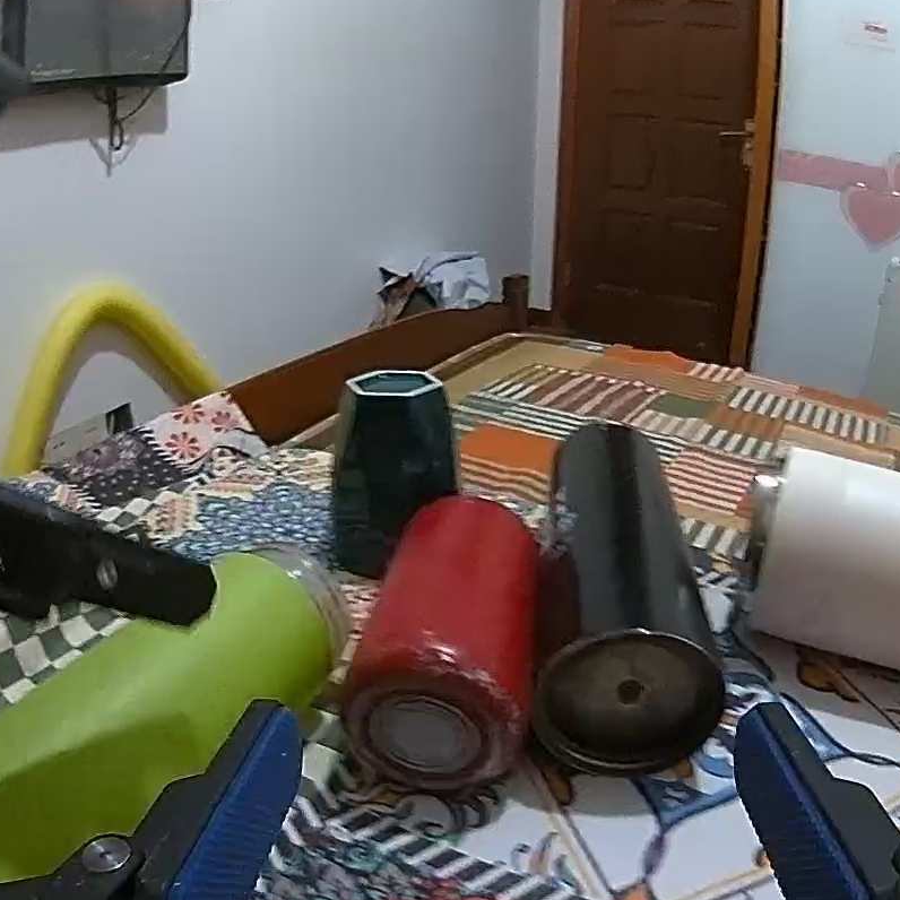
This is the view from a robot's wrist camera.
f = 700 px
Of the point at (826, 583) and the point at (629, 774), the point at (826, 583) is higher.
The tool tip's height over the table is 9.0 cm.
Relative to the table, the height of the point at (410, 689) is 4.8 cm.
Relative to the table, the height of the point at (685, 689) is 3.5 cm.
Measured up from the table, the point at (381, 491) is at 4.2 cm.
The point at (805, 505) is 7.4 cm above the table.
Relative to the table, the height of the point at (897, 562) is 6.3 cm.
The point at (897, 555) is 6.5 cm above the table.
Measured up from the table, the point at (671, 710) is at 2.4 cm.
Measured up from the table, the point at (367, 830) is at 0.0 cm.
